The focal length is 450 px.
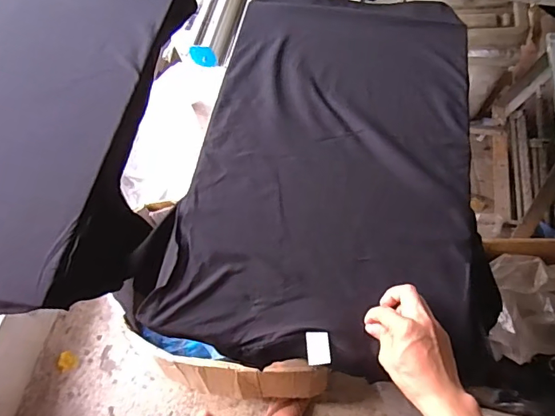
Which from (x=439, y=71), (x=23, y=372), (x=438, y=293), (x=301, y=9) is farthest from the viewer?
(x=23, y=372)

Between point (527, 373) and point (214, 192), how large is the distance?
37.57 inches

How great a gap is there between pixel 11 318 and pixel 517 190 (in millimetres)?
1521

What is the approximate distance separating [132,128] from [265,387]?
2.358 feet

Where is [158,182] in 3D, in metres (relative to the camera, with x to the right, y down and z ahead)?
(-0.409, -0.090, 1.596)

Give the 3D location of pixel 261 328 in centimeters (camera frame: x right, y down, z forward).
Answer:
(-1.9, 15.0, 56.9)

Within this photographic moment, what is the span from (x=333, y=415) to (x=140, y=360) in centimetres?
59.8

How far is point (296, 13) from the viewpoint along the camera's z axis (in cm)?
81.3

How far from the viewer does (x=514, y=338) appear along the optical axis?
3.449 ft

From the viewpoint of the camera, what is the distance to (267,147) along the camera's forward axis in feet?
2.275

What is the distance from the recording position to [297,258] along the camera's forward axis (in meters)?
0.612

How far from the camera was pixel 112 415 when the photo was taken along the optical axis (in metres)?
1.361

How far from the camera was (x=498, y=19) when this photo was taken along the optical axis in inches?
53.82

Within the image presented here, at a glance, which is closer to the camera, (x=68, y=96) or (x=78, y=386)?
(x=68, y=96)

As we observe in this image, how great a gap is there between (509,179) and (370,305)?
1.116 metres

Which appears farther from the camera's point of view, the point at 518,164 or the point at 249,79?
the point at 518,164

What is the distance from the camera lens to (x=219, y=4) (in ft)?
4.763

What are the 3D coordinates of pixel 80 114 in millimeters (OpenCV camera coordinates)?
(-319, -153, 755)

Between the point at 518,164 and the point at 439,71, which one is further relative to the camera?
the point at 518,164

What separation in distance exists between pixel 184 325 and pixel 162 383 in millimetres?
924

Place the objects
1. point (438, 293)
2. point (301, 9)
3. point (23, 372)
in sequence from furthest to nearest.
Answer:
point (23, 372), point (301, 9), point (438, 293)

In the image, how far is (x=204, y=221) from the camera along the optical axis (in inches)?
25.31

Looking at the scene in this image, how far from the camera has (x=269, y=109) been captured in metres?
0.726
